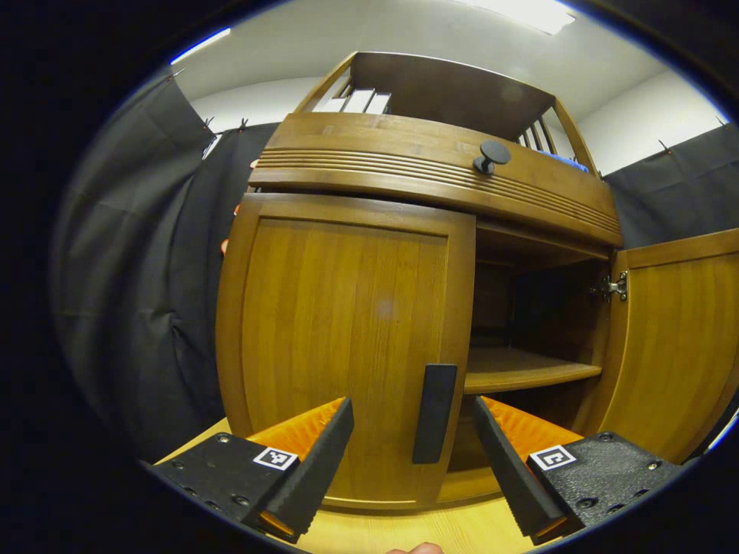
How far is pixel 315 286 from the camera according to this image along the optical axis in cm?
23.8

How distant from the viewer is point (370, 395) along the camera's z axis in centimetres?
22.7

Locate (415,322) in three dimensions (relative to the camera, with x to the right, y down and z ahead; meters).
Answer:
(0.044, 0.051, 0.236)

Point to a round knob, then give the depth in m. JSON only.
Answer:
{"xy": [489, 154], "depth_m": 0.214}

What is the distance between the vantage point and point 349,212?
0.245 metres

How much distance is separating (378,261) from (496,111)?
70.3cm

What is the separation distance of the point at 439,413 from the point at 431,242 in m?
0.194

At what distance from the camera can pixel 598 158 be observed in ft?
3.005

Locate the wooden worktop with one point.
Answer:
(417, 531)

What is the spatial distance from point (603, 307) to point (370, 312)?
362 millimetres

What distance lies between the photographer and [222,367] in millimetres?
219

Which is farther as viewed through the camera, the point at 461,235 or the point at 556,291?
the point at 556,291

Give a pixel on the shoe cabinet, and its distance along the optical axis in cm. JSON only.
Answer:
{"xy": [417, 169], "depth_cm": 25.0}

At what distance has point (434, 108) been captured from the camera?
570 millimetres

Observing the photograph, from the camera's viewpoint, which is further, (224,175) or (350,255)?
(224,175)

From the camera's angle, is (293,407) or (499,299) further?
(499,299)

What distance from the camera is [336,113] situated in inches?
10.80

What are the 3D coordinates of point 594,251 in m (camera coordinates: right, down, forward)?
(0.325, -0.047, 0.247)

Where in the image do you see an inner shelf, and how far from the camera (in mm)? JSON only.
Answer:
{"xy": [525, 370], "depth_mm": 289}

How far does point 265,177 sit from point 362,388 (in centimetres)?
27.9

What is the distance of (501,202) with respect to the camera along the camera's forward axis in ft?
0.793
